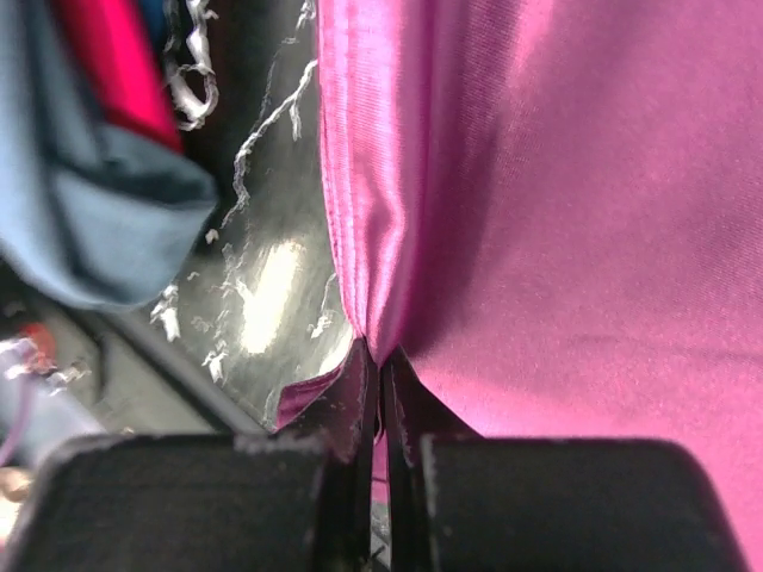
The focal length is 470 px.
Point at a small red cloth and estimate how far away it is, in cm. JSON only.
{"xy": [110, 42], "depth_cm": 15.2}
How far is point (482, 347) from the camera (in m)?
0.149
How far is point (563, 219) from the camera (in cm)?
12.0
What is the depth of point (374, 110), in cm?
11.6
